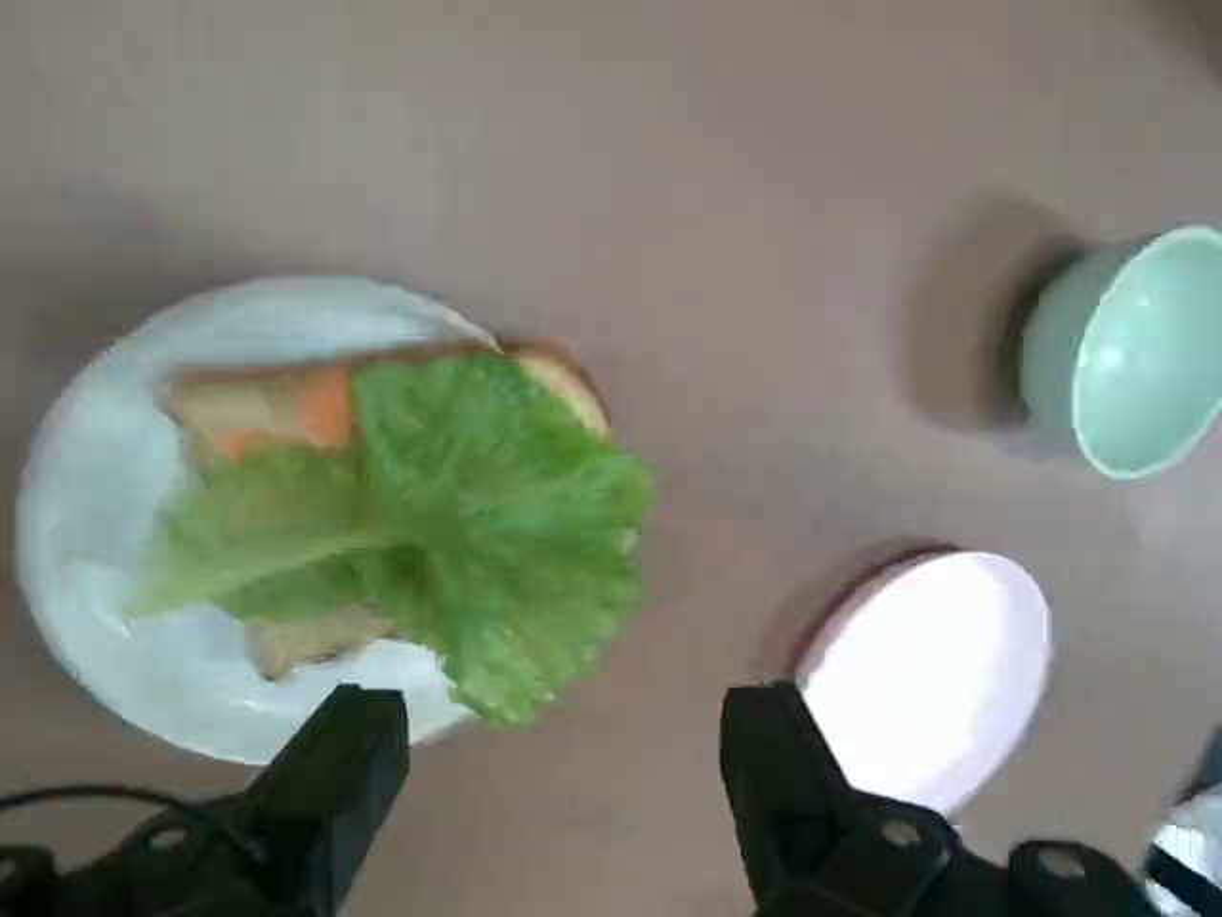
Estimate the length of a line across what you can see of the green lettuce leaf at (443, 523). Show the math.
Real span ~ 14.0 cm
Edges: (240, 462), (639, 582)
Span in pixels = sqrt((639 - 240)**2 + (582 - 462)**2) = 417 px
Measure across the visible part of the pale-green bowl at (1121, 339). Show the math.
Real span ~ 11.5 cm
Edges: (1120, 245), (1120, 478)
Span in pixels = 478 - 245 = 233 px
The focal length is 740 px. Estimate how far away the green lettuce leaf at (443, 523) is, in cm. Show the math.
Depth = focal length * real span / span in pixels = 740 * 14.0 / 417 = 24.8 cm
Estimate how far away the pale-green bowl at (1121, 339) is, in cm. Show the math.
Depth = focal length * real span / span in pixels = 740 * 11.5 / 233 = 36.5 cm
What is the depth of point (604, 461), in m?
0.256
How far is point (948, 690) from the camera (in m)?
0.438
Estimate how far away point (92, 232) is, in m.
0.229
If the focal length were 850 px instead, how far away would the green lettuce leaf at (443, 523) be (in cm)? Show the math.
Depth = focal length * real span / span in pixels = 850 * 14.0 / 417 = 28.5 cm
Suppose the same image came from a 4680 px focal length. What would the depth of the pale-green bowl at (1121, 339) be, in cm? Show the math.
Depth = focal length * real span / span in pixels = 4680 * 11.5 / 233 = 231.0 cm
